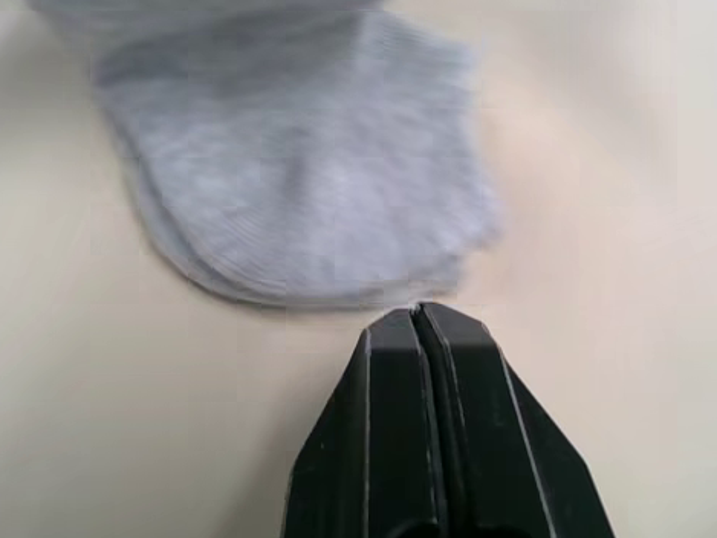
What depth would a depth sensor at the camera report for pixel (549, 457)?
62 mm.
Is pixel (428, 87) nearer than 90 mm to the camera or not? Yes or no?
No.
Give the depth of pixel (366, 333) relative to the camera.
82 mm.
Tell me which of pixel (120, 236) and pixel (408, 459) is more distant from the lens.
Pixel (120, 236).
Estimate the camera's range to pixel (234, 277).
128 mm.
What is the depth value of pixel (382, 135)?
147 mm.
